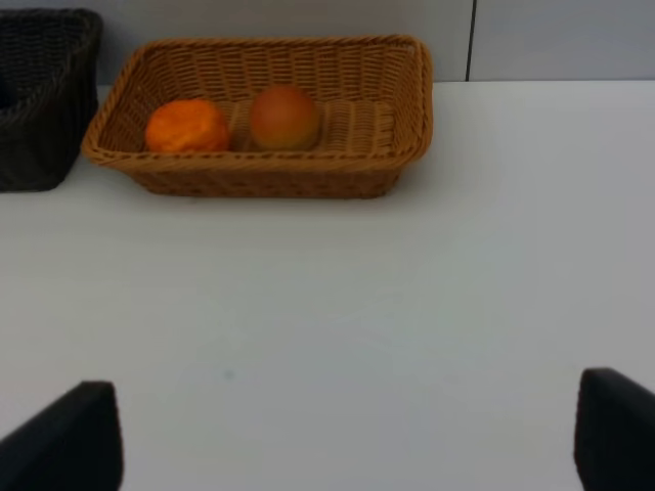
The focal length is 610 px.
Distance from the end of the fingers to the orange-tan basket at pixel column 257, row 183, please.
It measures 43.0 cm.

